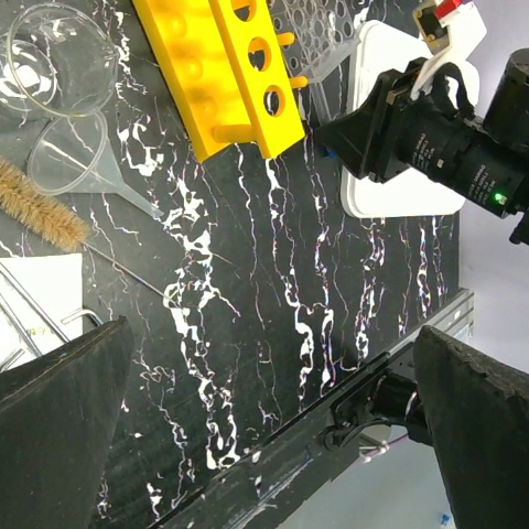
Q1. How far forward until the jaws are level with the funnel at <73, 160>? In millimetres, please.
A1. 187 millimetres

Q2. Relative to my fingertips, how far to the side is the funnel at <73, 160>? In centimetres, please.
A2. 13.9 centimetres left

